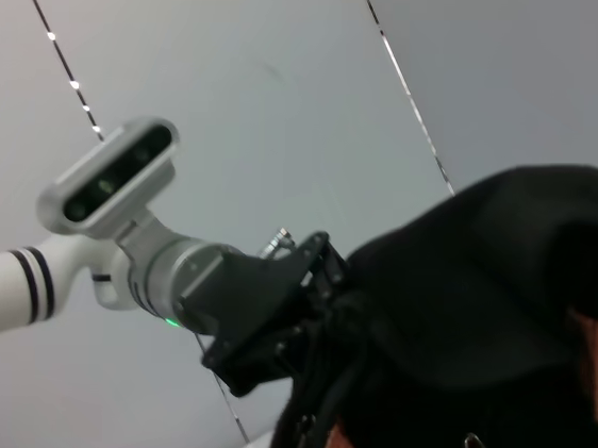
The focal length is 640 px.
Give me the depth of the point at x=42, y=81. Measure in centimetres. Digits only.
77.1
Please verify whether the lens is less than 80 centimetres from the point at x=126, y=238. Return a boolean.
true
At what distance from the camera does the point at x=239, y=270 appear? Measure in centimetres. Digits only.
32.7
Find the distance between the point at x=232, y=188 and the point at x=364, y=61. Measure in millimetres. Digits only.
256
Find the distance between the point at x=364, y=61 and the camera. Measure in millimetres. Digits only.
883
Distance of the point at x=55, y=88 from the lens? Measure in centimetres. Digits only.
77.5
